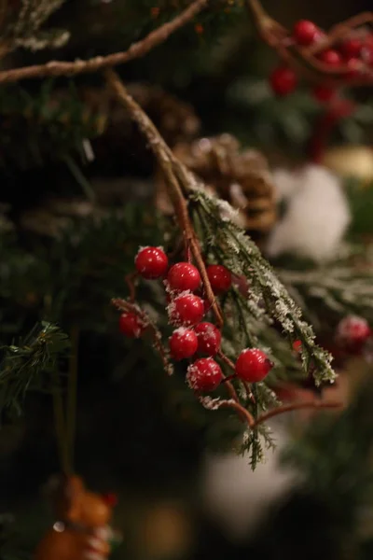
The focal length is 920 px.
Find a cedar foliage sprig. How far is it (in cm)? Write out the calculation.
Position in the image: (260, 281)
Edges: (195, 189), (331, 382)
Size in pixels = √((331 - 195)² + (382 - 189)²) = 236 px
Actual size ≈ 7.4 cm
Distance from the camera = focal length · actual size / size in pixels = 920 · 7.4 / 236 = 28.8 cm
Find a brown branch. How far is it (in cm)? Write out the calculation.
Position in the image: (172, 180)
Edges: (111, 70), (221, 326)
Size in pixels = √((221 - 111)² + (326 - 70)²) = 279 px
Actual size ≈ 9.5 cm
Distance from the camera = focal length · actual size / size in pixels = 920 · 9.5 / 279 = 31.3 cm
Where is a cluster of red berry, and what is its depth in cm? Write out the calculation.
Position in the image: (192, 320)
Edges: (144, 247), (250, 382)
Size in pixels = √((250 - 144)² + (382 - 247)²) = 172 px
Actual size ≈ 5.2 cm
Distance from the camera = focal length · actual size / size in pixels = 920 · 5.2 / 172 = 27.8 cm
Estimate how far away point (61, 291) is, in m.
0.369
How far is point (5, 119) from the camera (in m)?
0.364
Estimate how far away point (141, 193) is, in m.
0.421
